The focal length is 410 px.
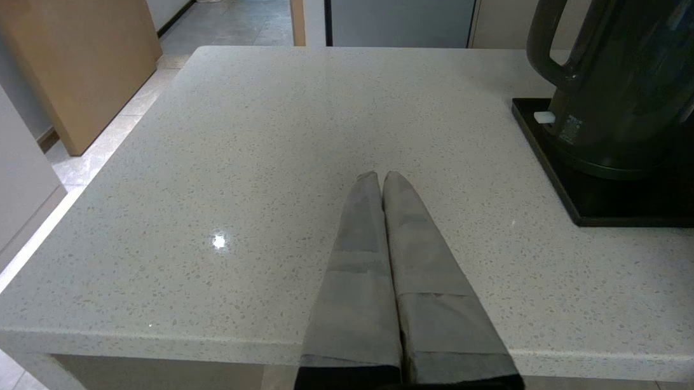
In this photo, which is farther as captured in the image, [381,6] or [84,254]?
[381,6]

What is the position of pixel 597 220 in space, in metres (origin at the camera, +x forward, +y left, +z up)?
(0.401, -0.243, -0.025)

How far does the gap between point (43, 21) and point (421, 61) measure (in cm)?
153.1

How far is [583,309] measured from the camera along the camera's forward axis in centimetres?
34.0

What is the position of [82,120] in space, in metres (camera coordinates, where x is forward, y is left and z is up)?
(1.703, 1.097, 0.310)

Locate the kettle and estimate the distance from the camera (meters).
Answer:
(628, 70), 0.388 meters

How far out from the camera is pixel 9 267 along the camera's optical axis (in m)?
1.290

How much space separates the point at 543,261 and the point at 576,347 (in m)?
0.086

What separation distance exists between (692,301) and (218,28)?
2.968 meters

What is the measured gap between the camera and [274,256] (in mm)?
384

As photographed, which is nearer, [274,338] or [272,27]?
[274,338]

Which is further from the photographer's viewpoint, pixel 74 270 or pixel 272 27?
pixel 272 27

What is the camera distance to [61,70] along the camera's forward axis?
62.63 inches

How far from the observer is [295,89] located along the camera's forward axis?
0.616 m

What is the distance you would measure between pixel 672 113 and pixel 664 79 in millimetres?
39

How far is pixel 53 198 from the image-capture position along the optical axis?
4.842ft

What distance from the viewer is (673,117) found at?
1.313 ft

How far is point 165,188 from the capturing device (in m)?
0.457
